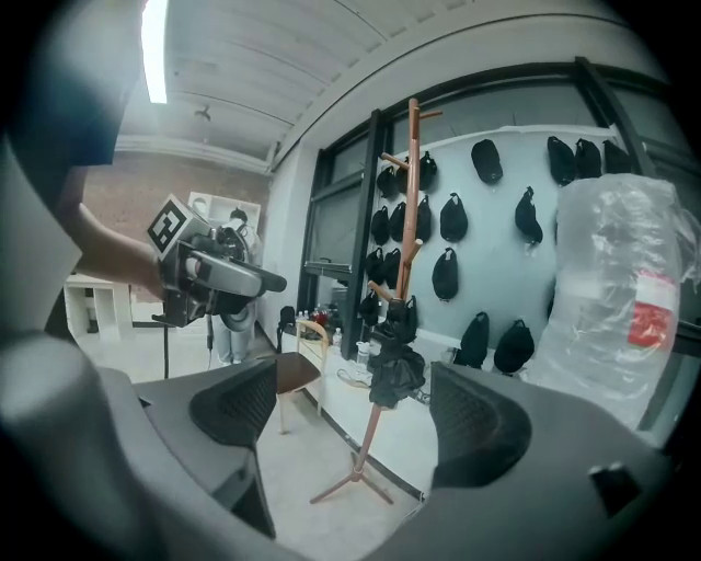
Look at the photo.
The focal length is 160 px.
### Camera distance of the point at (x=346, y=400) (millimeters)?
902mm.

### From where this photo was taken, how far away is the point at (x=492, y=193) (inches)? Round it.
About 25in.

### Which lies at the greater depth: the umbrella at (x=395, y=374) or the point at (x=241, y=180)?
I think the point at (x=241, y=180).

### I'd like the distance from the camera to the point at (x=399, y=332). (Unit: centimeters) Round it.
38cm from the camera.

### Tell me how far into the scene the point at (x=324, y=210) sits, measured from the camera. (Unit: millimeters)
It's roughly 1675mm from the lens.

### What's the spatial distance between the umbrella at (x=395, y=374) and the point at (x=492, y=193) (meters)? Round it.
That's roughly 0.96m.

